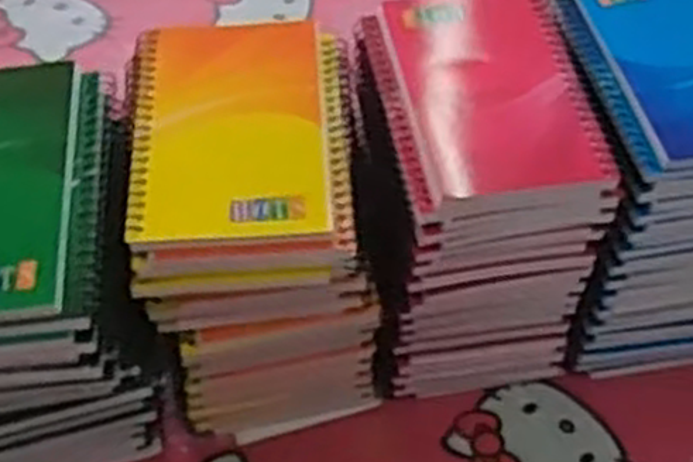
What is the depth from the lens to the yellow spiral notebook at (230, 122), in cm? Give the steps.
Opposite edges: (230, 26), (230, 244)
True span parallel to the image plane ≈ 9.6 cm
Apparent span = 244 − 26 = 218 px
Focal length ≈ 1080 px
Depth = focal length × true span ÷ apparent span = 1080 × 9.6 ÷ 218 = 47.6 cm
